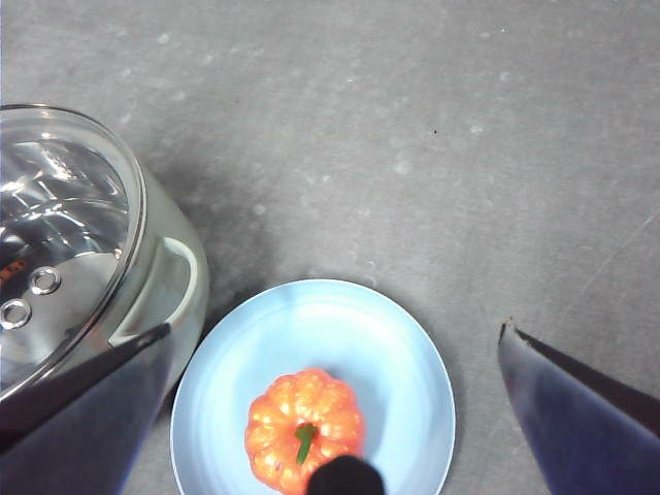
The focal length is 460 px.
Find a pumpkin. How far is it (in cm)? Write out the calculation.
Pixel: (304, 427)
Endpoints: (251, 464), (353, 392)
Apparent size = √((353 - 251)² + (464 - 392)²) = 125 px
Actual size ≈ 7.6 cm
Depth = focal length × actual size / apparent size = 460 × 7.6 / 125 = 28.0 cm
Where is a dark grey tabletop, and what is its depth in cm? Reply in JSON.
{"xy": [413, 124], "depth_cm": 48.1}
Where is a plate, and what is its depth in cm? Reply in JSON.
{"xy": [382, 339], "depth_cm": 36.5}
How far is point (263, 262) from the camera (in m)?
0.416
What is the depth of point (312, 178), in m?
0.458
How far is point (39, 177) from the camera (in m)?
0.371
